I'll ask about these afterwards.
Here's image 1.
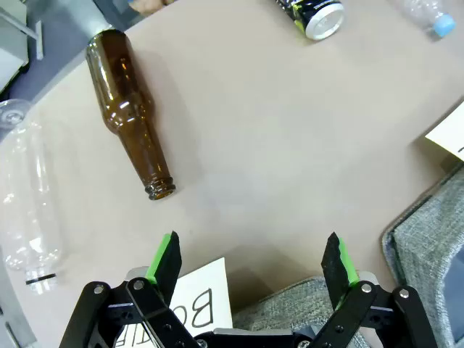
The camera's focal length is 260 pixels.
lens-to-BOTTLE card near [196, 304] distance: 0.19 m
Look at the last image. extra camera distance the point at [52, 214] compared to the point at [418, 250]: 0.12 m
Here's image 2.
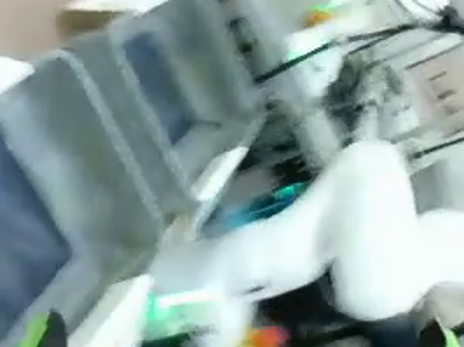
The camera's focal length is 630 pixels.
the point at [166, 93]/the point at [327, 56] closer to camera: the point at [166, 93]
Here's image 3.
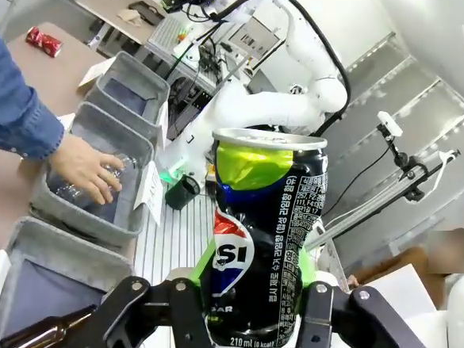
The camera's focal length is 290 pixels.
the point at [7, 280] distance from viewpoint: 0.35 m
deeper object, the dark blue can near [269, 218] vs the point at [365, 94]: the point at [365, 94]
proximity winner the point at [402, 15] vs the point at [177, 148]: the point at [177, 148]
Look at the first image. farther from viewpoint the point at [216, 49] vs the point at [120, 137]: the point at [216, 49]
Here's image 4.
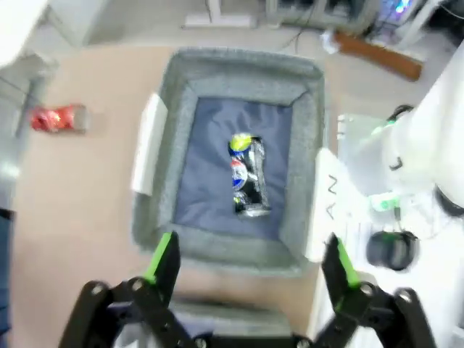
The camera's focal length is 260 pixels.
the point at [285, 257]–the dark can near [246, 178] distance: 0.12 m
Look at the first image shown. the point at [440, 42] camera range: 0.22 m
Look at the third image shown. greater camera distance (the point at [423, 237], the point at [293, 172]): the point at [423, 237]
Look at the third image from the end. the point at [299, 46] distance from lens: 1.91 m
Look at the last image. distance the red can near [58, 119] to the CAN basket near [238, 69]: 0.34 m
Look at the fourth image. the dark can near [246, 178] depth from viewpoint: 0.35 m
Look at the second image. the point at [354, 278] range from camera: 0.80 m
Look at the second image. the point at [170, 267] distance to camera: 0.95 m
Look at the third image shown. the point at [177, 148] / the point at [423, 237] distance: 2.09 m
